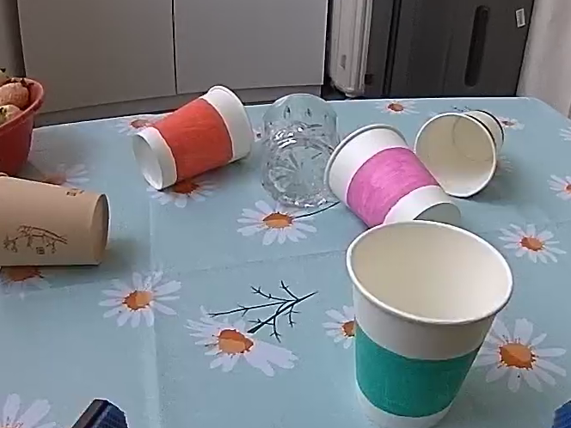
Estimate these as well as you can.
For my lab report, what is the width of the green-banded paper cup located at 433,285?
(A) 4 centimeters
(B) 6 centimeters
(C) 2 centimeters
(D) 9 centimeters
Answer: B
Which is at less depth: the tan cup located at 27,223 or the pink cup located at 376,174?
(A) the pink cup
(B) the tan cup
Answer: B
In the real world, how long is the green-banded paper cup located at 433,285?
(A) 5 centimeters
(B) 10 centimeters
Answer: B
